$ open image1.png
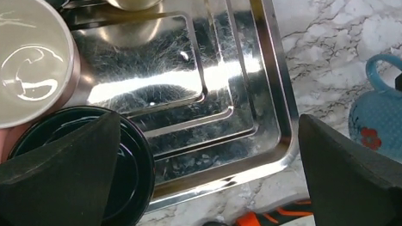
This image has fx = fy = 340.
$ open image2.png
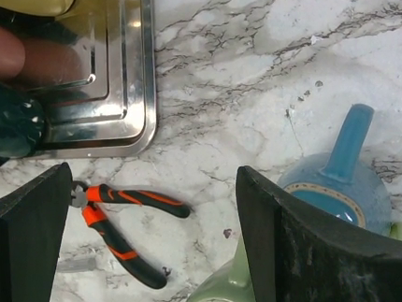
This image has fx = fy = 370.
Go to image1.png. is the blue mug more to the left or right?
right
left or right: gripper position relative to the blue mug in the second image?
left
